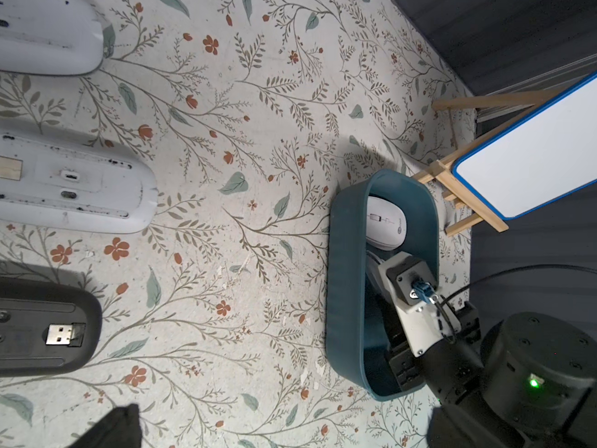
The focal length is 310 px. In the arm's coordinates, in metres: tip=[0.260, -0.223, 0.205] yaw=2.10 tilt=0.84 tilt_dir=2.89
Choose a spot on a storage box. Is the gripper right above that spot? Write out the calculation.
Storage box: at (345, 296)
Where the gripper would land: (131, 332)
Error right in the image ≈ 0.206 m
Error up in the image ≈ 0.021 m
Image right, in the arm's axes = (cos(yaw), sin(yaw)) = (cos(2.10), sin(2.10)) = (-0.505, 0.863)
Image up, in the arm's axes = (-sin(yaw), cos(yaw)) = (-0.863, -0.505)
Move = error right · image right + error up · image up = 0.206 · (-0.505, 0.863) + 0.021 · (-0.863, -0.505) = (-0.122, 0.167) m
Goal = tip + move = (0.260, -0.223) + (-0.122, 0.167) = (0.138, -0.056) m
Distance to move = √((-0.122)² + 0.167²) = 0.207 m
Lined up (within 0.02 m)? 0.207 ≥ 0.02, so no
